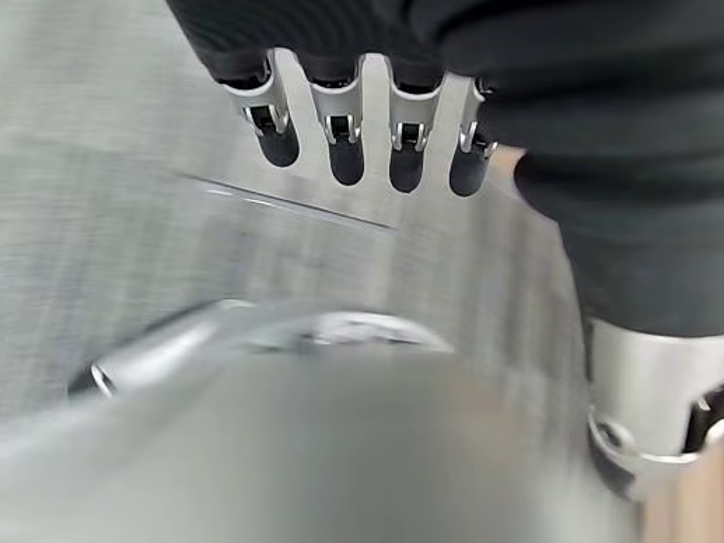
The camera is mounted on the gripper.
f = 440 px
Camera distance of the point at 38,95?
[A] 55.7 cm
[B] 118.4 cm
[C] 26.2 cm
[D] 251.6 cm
A

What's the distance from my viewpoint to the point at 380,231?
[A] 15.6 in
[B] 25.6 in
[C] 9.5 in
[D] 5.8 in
B

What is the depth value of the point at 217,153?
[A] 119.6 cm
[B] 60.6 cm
B

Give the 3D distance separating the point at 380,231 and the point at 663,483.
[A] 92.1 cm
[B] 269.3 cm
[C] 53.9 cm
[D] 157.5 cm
C

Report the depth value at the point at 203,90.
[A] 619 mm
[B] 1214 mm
A

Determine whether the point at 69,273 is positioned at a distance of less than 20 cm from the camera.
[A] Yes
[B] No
B

